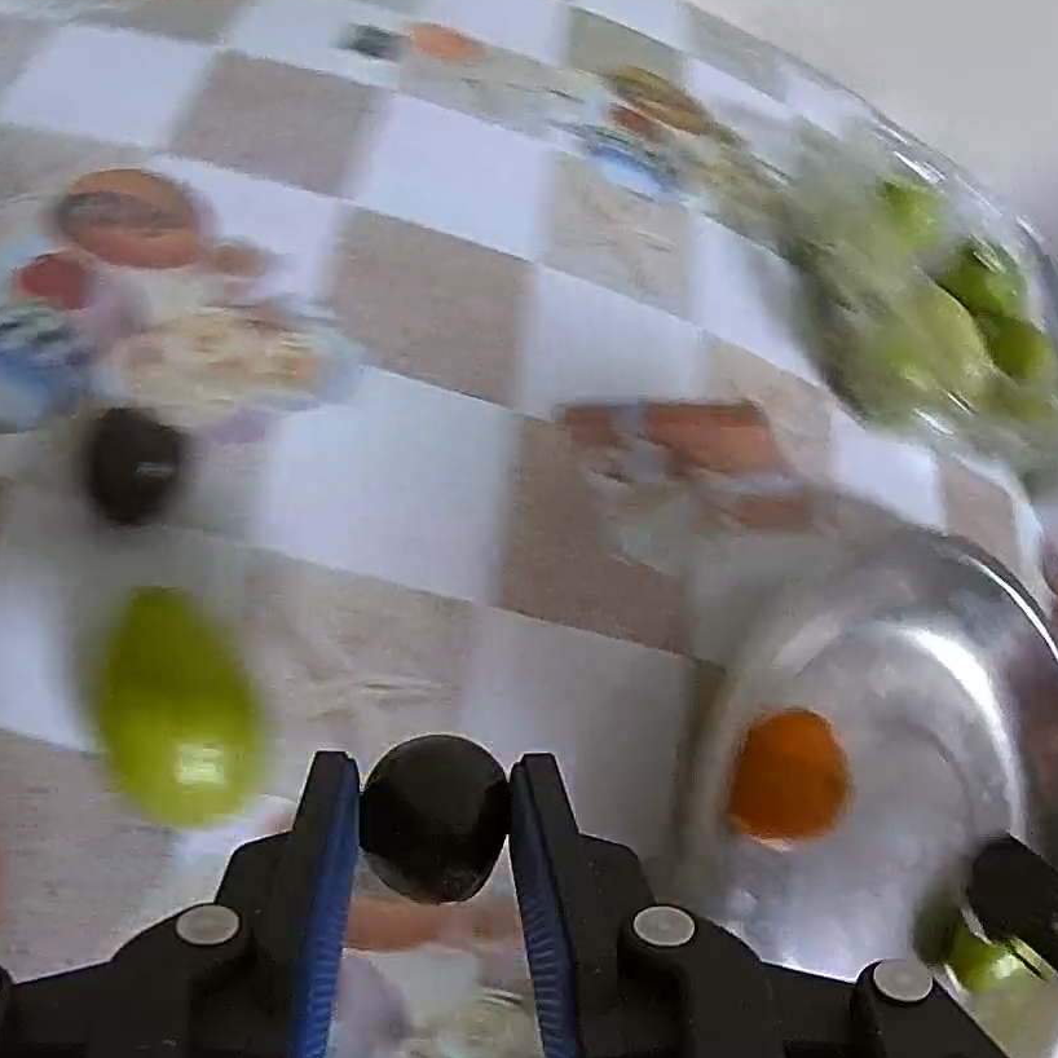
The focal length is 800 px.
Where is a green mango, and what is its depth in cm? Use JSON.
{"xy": [179, 706], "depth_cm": 15.5}
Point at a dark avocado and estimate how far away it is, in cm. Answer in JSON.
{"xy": [431, 836], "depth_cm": 11.5}
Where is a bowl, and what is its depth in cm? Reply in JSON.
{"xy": [968, 613], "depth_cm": 25.2}
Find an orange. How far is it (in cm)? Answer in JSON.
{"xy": [789, 775], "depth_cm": 19.3}
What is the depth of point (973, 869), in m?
0.162
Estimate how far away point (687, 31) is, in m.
0.332
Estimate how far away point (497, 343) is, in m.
0.241
